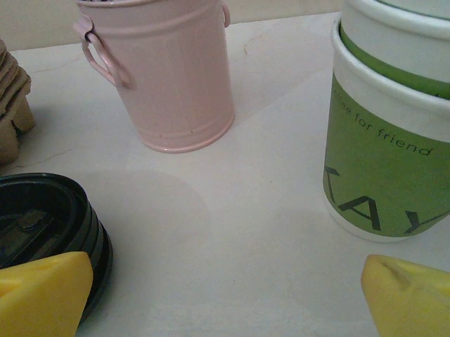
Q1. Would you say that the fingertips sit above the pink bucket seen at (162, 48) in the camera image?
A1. no

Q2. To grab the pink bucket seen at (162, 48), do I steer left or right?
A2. left

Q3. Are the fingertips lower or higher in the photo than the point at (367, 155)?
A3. lower

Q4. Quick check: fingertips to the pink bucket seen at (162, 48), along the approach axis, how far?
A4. 10.5 centimetres

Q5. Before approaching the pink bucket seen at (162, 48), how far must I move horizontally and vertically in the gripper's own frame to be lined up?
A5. 3.8 centimetres left, then 6.3 centimetres up

